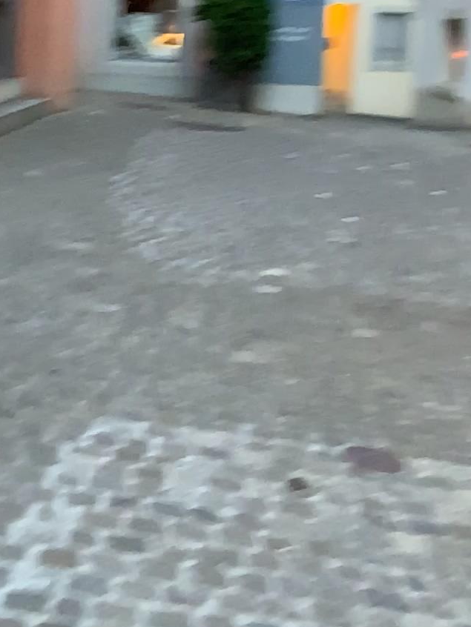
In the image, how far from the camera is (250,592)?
2.80 metres

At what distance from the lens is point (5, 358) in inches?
161

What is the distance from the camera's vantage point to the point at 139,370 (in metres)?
4.19

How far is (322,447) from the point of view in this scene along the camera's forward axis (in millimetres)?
3725

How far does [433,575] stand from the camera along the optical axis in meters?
3.03

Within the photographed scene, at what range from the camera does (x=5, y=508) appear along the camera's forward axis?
2986 millimetres

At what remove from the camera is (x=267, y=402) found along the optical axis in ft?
13.3
